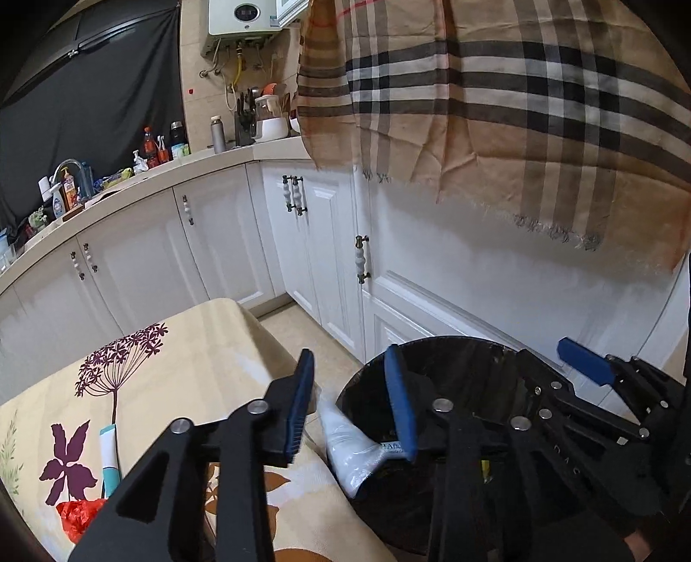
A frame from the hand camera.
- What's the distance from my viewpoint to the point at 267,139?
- 100.4cm.
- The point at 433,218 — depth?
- 40.8cm.
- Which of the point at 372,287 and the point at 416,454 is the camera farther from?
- The point at 372,287.
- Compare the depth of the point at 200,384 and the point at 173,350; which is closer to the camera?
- The point at 200,384.
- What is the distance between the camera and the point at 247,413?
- 7.6cm.
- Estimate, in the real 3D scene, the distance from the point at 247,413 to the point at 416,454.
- 5.5cm.
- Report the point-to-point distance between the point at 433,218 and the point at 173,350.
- 41.4cm.
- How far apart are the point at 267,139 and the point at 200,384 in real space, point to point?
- 112.7cm.
